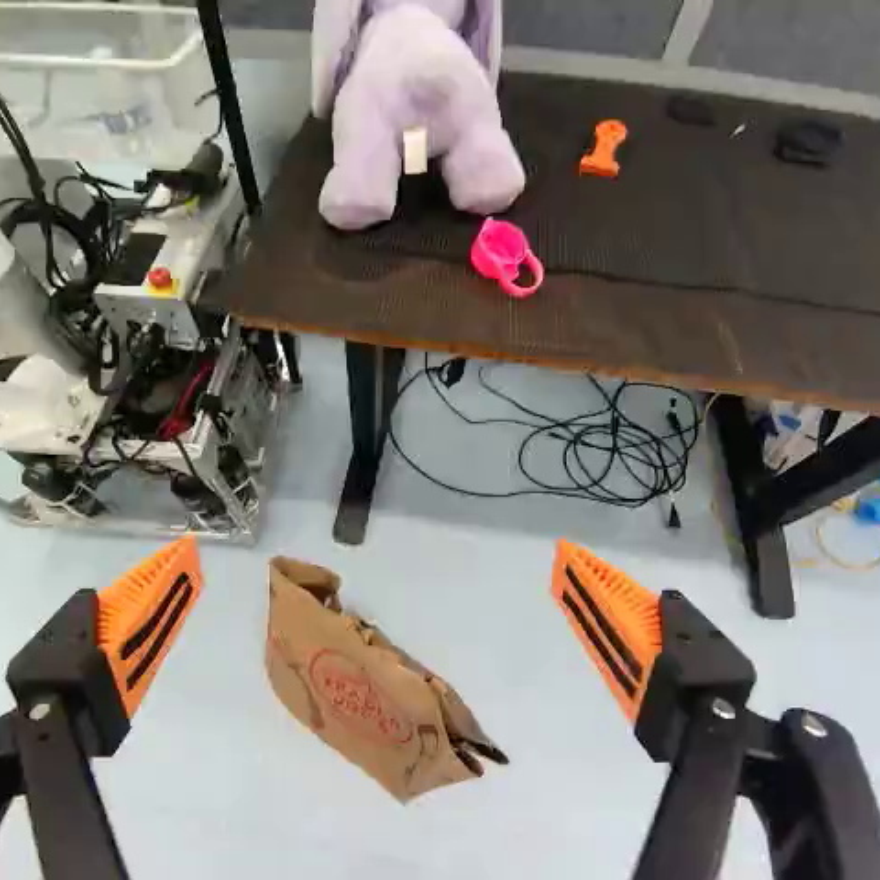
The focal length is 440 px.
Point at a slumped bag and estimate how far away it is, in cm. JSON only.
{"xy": [365, 701], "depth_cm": 64.6}
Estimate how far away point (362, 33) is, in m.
0.407
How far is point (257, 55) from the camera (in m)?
0.792
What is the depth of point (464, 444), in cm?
109.4
